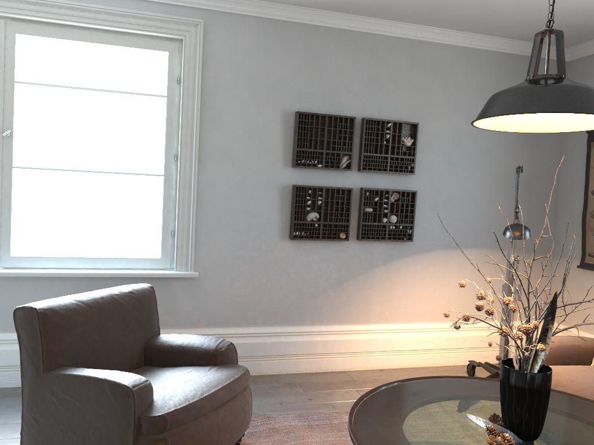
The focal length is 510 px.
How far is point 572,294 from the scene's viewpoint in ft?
14.4

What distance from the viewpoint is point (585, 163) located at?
429 cm

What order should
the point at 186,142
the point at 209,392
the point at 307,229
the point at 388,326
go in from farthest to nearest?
the point at 388,326 → the point at 307,229 → the point at 186,142 → the point at 209,392

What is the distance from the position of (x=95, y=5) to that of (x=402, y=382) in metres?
3.02

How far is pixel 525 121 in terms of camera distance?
6.91 feet

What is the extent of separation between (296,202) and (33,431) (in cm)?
221

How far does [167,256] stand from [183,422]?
5.60ft

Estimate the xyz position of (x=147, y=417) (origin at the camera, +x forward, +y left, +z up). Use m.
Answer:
(2.11, 0.61, -0.81)

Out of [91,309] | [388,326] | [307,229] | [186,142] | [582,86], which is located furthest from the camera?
[388,326]

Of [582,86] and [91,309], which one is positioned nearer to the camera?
[582,86]

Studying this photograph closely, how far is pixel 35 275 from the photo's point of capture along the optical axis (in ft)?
11.1

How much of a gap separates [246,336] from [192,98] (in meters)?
1.78

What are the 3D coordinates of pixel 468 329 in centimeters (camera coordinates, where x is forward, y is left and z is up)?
(436, -146, -94)

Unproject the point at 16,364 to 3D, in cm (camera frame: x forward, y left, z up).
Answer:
(340, 186, -96)

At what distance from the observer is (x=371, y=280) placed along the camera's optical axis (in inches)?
162

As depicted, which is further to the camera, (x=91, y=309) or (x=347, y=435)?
(x=347, y=435)

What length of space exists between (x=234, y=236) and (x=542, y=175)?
2.75 meters

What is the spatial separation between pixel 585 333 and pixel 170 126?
12.1ft

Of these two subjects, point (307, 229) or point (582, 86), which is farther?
point (307, 229)

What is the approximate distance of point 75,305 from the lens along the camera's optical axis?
2520 millimetres

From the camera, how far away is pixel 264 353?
386 cm

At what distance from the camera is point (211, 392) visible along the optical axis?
2.34 metres

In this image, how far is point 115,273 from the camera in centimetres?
352
